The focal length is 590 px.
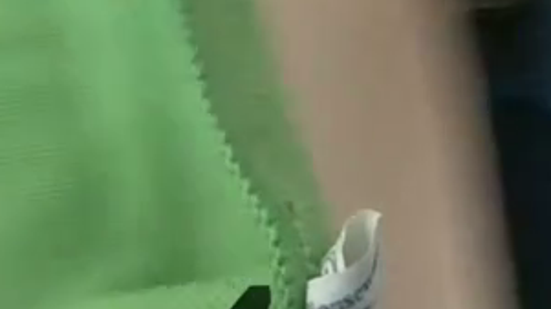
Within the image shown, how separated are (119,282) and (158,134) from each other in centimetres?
4.9

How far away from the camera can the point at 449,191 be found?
0.777 ft

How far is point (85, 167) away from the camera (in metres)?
0.189

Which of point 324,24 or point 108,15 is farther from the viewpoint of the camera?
point 324,24

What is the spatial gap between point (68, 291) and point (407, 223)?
0.126 m

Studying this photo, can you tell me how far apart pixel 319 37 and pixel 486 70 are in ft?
0.253

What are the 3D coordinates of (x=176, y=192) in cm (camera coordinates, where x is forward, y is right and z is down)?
(18.7, -3.2, 1.2)

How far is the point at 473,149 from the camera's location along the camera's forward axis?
24.9cm

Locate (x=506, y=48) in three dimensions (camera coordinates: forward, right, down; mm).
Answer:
(268, 98, -45)

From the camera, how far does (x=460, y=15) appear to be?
10.26 inches

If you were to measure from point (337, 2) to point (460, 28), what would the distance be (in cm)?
5.6

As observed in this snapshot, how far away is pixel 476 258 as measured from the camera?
0.769 ft

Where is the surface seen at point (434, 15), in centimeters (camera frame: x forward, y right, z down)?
(25.5, 6.5, -5.6)

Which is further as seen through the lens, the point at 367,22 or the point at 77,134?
the point at 367,22

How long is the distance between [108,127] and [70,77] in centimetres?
2.1

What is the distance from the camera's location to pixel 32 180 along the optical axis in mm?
183

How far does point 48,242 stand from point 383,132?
13.1 cm

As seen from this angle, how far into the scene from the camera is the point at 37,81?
0.628ft

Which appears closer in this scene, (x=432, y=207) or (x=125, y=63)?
(x=125, y=63)

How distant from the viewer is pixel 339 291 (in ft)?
0.269

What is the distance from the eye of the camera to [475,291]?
0.229m
